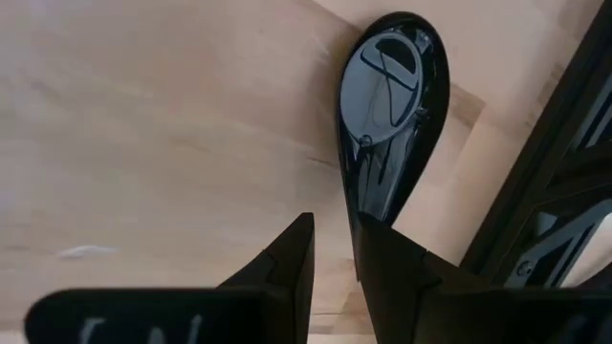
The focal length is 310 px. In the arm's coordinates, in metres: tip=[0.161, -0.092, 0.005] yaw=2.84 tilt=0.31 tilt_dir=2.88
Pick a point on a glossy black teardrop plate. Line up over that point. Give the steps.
Glossy black teardrop plate: pixel (394, 91)
Spot straight below the gripper: (314, 201)
Gap right in the image ≈ 0.029 m
Gap up in the image ≈ 0.046 m
Image right, in the arm's axes = (cos(yaw), sin(yaw)) = (cos(2.84), sin(2.84)) = (-0.955, 0.297)
Image up, in the arm's axes = (-sin(yaw), cos(yaw)) = (-0.297, -0.955)
Move = gap right × image right + gap up × image up = 0.029 × (-0.955, 0.297) + 0.046 × (-0.297, -0.955) = (-0.041, -0.035) m
Goal = tip + move = (0.161, -0.092) + (-0.041, -0.035) = (0.120, -0.127) m
Distance to move = √((-0.041)² + (-0.035)²) = 0.054 m
Lined up already (within 0.02 m)? 0.054 ≥ 0.02, so no
